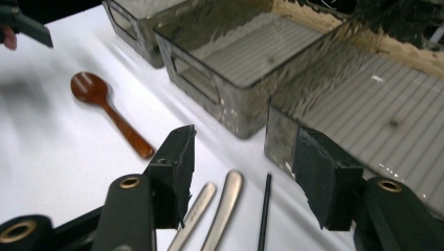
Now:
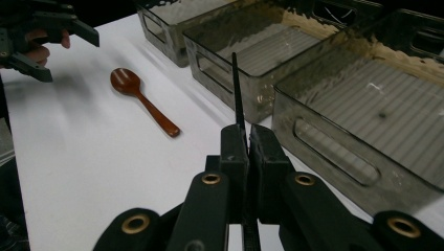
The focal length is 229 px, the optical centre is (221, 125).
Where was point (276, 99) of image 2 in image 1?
[270, 116]
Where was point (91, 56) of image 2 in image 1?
[51, 57]
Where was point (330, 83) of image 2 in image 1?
[331, 84]
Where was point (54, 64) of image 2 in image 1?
[6, 67]
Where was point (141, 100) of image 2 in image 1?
[108, 113]
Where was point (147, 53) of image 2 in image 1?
[117, 52]
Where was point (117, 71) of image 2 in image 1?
[79, 76]
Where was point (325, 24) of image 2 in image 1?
[321, 13]
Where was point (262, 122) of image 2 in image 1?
[254, 136]
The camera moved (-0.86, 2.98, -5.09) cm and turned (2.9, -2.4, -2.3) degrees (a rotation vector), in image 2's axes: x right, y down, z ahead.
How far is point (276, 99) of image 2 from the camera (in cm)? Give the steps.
In image 1: (270, 116)
Lens distortion: small
With the camera's turn undone = (270, 116) rotated by (-2.9, 2.4, 2.3) degrees = (280, 130)
Shift in y = 130 - 99 = 31 px
Pixels from centre = 130 - 125 = 5 px
Depth = (focal length * move down - pixels from centre * move ahead) / shift = (229 * 2.98 - 5 * (-5.09)) / 31 = (682.42 - (-25.45)) / 31 = 707.87 / 31 = 22.8 cm
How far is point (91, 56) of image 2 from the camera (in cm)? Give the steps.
In image 1: (51, 57)
Lens distortion: small
With the camera's turn undone = (51, 57) rotated by (-2.9, 2.4, 2.3) degrees = (70, 65)
Shift in x = 70 - 91 = -21 px
Pixels from centre = 70 - 221 = -151 px
Depth = (focal length * move right - pixels from centre * move ahead) / shift = (229 * (-0.86) - (-151) * (-5.09)) / (-21) = (-196.94 - 768.59) / (-21) = -965.53 / (-21) = 46.0 cm
